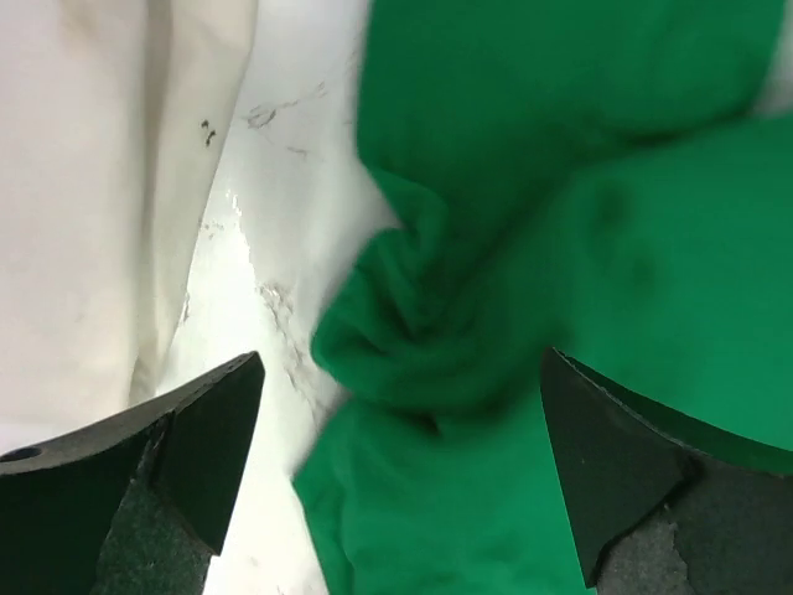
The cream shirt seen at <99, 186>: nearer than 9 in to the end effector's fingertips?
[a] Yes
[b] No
a

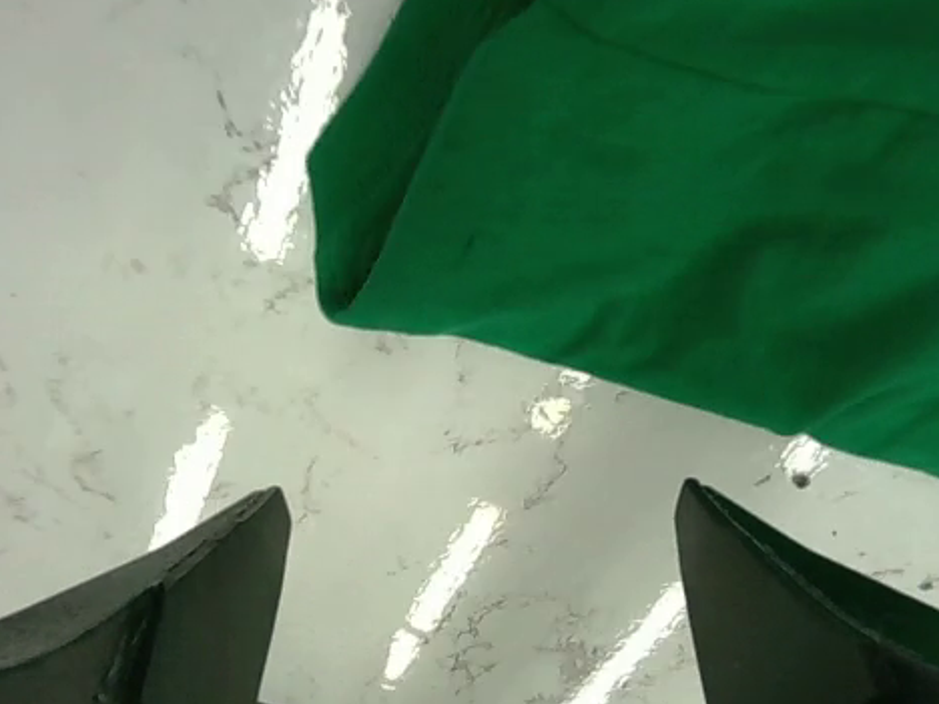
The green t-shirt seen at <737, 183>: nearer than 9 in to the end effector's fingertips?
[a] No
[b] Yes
b

